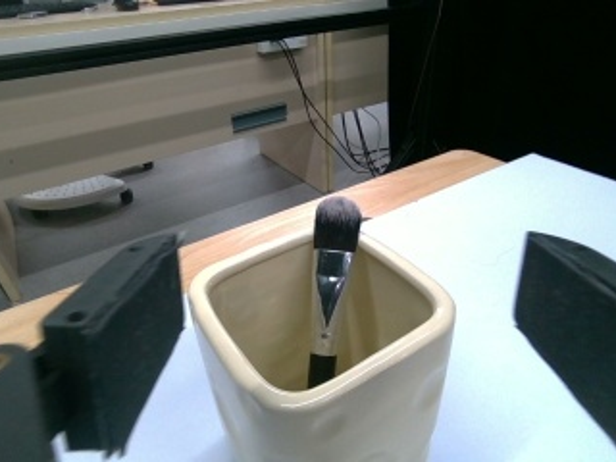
Depth check: is the spot at <409, 25> in front of the cup at <320, 405> from the camera's point of view? (Y/N)
N.

Roughly how much farther back than the spot at <137, 328> is the spot at <253, 243>? I need it in mm. Answer in a sentence.
The camera's distance to the spot at <253, 243> is greater than its distance to the spot at <137, 328> by 336 mm.

I need to know which is nearer the camera, the spot at <104, 87> or the black-handled makeup brush at <333, 280>. Answer in a sentence.
Between the spot at <104, 87> and the black-handled makeup brush at <333, 280>, the one closer to the camera is the black-handled makeup brush at <333, 280>.

